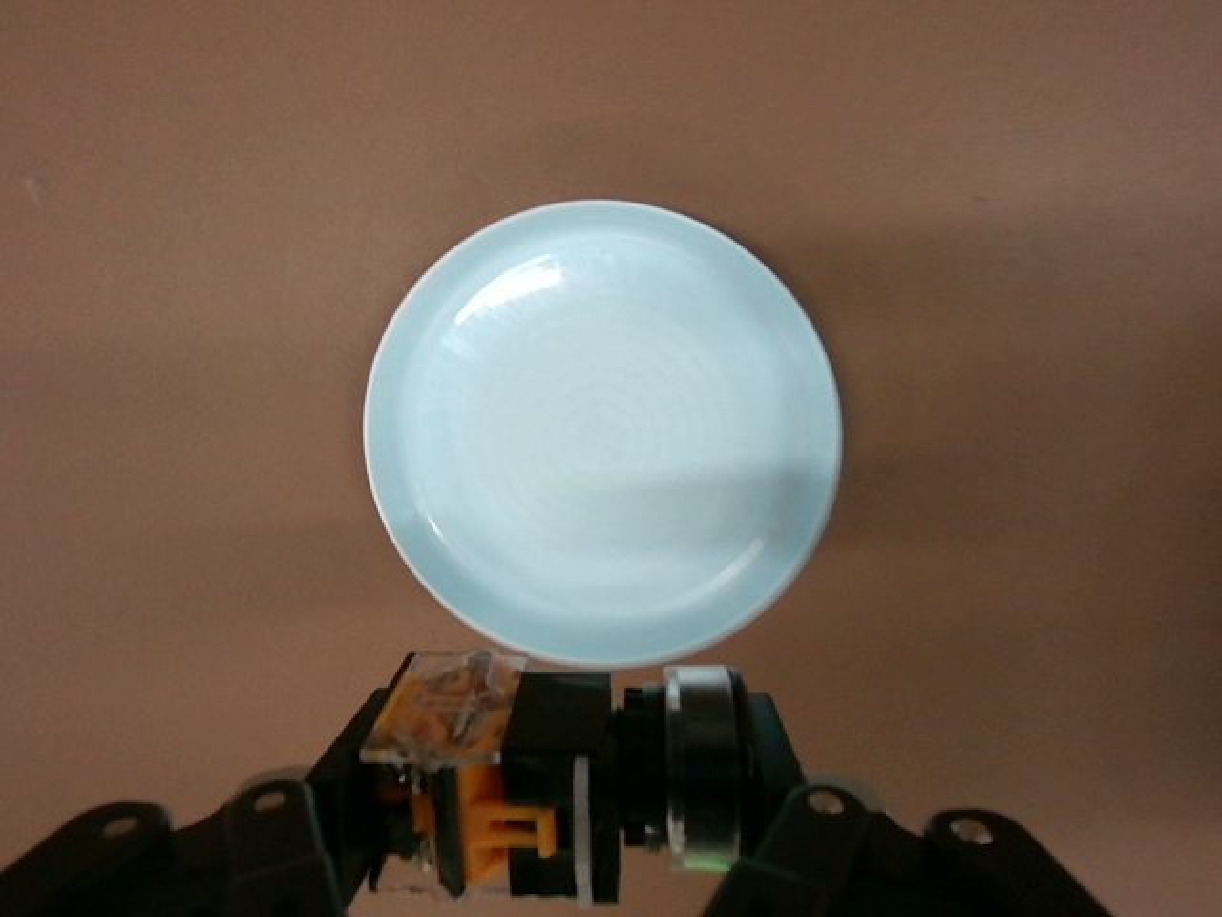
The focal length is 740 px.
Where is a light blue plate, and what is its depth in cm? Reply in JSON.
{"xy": [604, 409], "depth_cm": 29.5}
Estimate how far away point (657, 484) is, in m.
0.30
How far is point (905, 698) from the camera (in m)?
0.33
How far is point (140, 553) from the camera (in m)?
0.33
